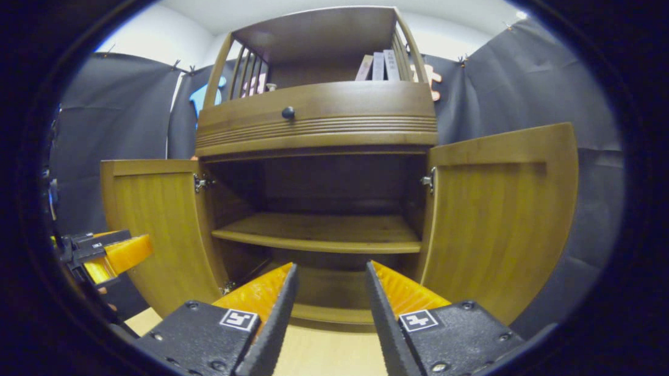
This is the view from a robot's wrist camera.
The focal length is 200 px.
### The surface at (189, 85) is it farther from camera than the dark round knob located at (288, 112)?
yes

### Work out how far the wooden shoe cabinet located at (318, 124) is from the camera's viewpoint. In cm, please. Just the number.
33.1

### What is the depth value of the surface at (240, 143)? In cm, please. Just the number.
35.6

### How far is the wooden shoe cabinet located at (318, 124) away from the surface at (240, 143)? In cm, please. Just the number.
16.6

### Which of these two is further from the camera: the surface at (261, 217), the surface at (298, 77)?
surface at (298, 77)

